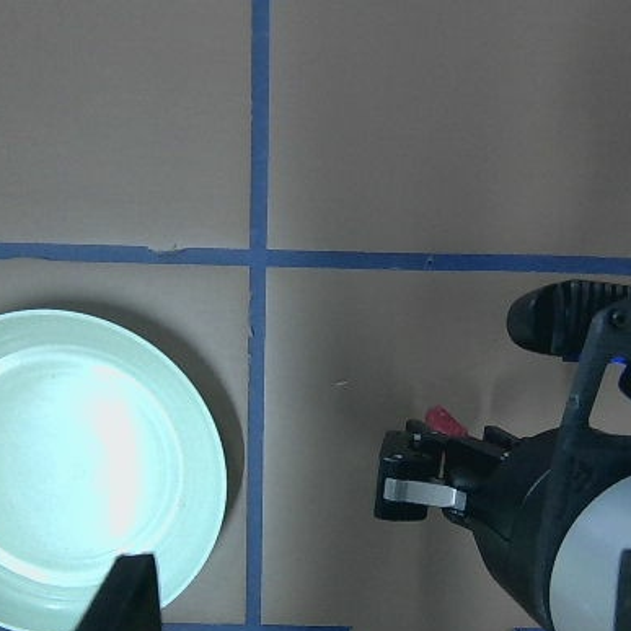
Query: How much left-right adjustment before the fingers are lined up with the plate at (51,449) in centimeters? No need to be exact. Return JSON. Use signs: + is right.
Result: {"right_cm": -18}
Query: The plate: how far in front of the fingers, along the direction the hand points in centimeters? No need to be exact. Return JSON.
Result: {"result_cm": 28}
